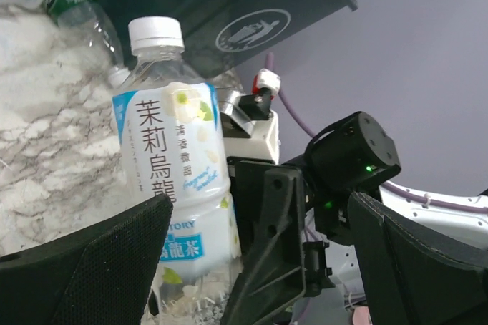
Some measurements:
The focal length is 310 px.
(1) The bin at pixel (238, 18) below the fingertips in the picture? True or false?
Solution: False.
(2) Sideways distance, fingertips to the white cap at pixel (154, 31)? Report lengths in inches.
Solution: Left 2.4 in.
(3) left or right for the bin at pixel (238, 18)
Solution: Left.
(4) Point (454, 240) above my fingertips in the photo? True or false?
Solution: False.
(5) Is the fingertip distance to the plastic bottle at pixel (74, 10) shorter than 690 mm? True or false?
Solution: True.
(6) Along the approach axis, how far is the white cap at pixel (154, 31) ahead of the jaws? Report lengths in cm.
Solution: 9.1 cm.
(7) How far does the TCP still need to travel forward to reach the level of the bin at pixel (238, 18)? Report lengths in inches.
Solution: 14.6 in.
